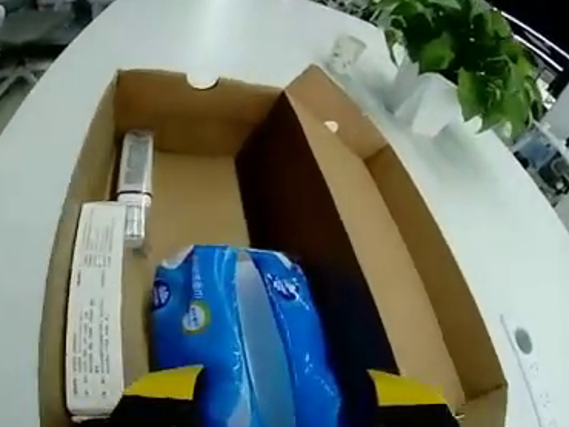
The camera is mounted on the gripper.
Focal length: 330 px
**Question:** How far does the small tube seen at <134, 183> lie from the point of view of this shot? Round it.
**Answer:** 9in

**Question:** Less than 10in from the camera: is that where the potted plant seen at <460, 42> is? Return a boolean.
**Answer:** false

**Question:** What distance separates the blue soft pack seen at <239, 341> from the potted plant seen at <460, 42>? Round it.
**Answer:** 21in

